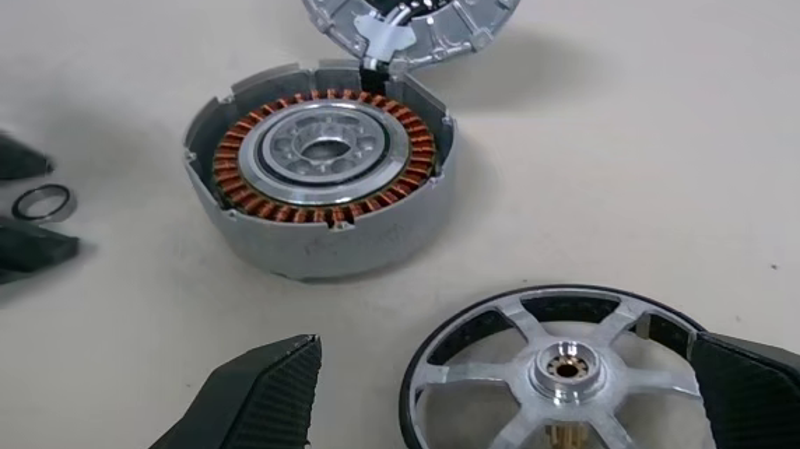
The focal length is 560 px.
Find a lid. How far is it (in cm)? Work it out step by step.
Pixel: (402, 10)
Opposite edges: (309, 13), (511, 13)
Size in pixels = 511 - 309 = 202 px
True size ≈ 7.7 cm
Depth = focal length * true size / size in pixels = 560 * 7.7 / 202 = 21.3 cm
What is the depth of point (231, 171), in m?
0.190
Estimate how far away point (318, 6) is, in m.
0.211
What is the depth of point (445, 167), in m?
0.182
